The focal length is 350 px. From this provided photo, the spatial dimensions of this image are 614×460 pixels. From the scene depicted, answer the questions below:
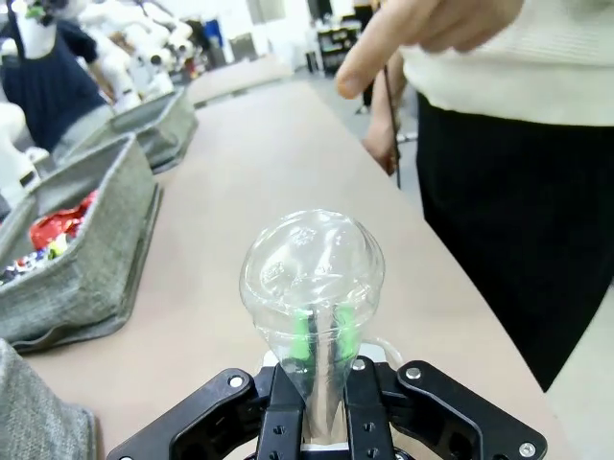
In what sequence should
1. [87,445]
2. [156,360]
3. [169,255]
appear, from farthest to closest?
[169,255] → [156,360] → [87,445]

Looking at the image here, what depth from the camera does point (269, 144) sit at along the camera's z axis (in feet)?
1.73

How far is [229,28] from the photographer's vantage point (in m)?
4.66

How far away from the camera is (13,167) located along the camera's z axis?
630mm

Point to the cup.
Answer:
(312,273)

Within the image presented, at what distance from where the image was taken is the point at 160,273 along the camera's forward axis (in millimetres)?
320

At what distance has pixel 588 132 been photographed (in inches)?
7.85

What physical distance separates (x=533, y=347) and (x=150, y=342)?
14.98 inches

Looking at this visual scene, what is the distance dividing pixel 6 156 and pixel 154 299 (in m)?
0.70

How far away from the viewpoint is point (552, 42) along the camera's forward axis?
0.558 ft

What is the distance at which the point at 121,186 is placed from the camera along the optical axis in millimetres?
340

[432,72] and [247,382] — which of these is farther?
[432,72]

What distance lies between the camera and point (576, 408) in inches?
29.01

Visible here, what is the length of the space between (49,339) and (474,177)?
428mm

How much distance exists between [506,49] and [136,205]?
1.296 ft

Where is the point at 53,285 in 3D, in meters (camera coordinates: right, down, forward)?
(-0.199, 0.036, 0.227)

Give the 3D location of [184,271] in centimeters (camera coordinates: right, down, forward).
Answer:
(-11.2, 3.0, 31.5)

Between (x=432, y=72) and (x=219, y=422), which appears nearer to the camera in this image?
(x=219, y=422)
